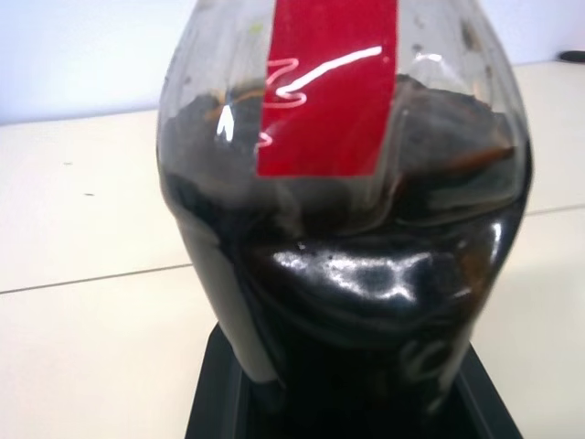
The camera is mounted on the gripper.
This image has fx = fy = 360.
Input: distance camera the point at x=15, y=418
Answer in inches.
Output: 5.6
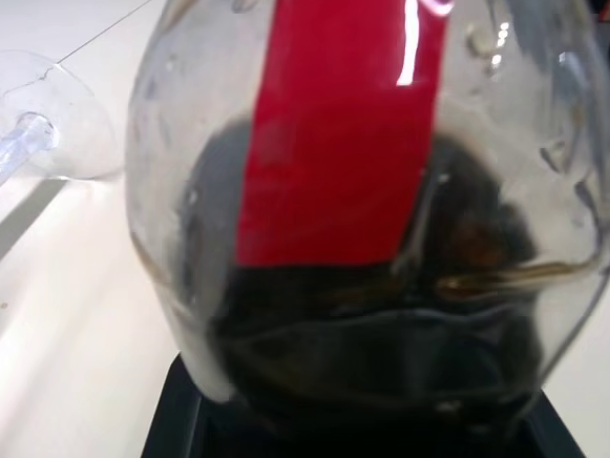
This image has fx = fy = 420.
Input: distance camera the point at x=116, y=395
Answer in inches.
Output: 5.3
